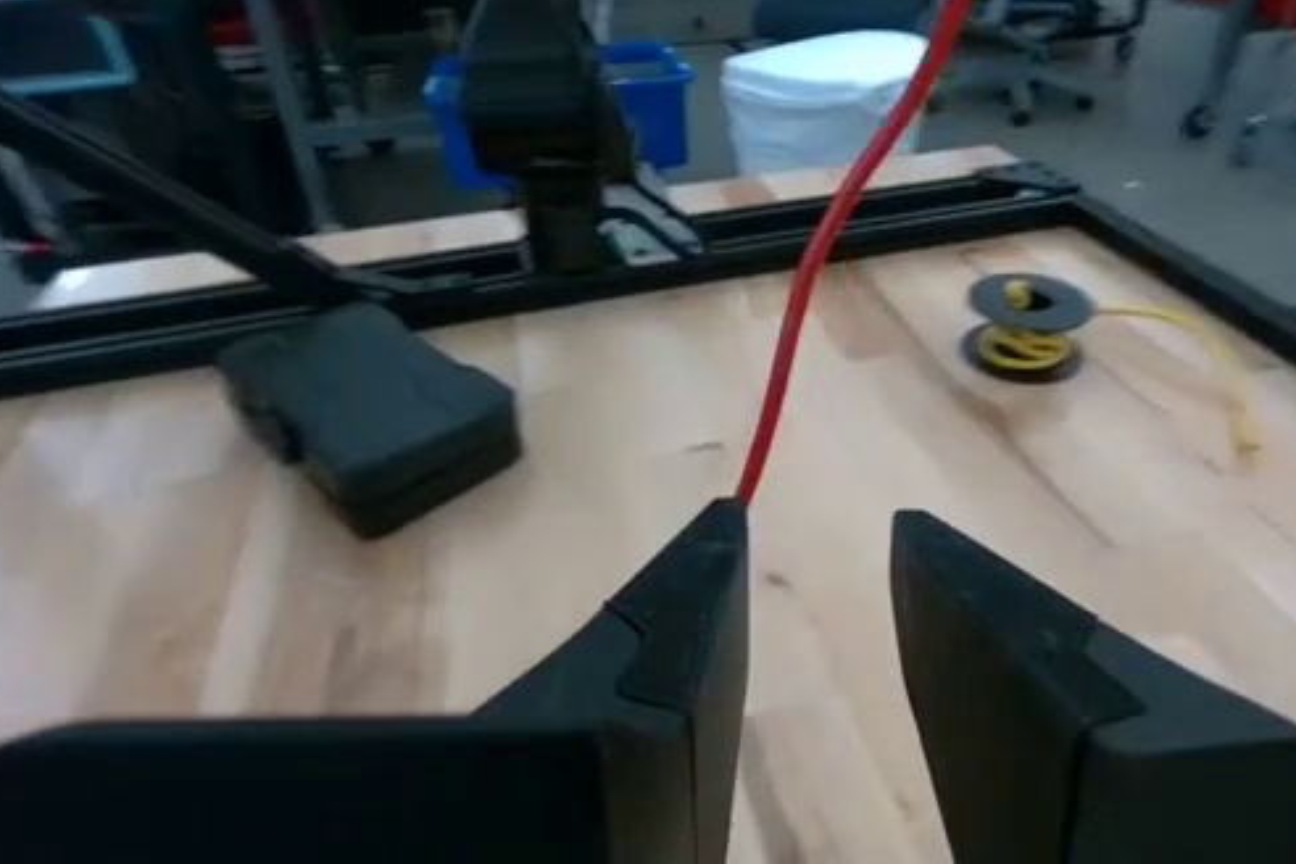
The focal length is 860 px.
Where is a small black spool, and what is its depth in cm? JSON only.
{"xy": [1060, 309], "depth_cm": 46.3}
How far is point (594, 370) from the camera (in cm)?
48.7
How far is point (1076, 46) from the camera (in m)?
4.054
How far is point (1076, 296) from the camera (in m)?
0.473
